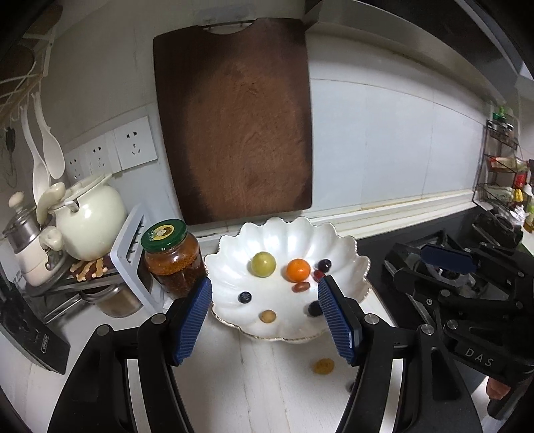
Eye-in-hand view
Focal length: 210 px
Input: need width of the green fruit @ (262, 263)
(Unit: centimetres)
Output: 4.7
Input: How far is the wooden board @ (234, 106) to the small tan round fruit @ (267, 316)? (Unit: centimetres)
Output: 34.6
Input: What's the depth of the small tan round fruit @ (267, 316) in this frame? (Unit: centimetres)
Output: 29.8
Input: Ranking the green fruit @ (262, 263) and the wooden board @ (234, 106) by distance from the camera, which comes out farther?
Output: green fruit
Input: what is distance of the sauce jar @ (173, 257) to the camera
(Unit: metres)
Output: 0.296
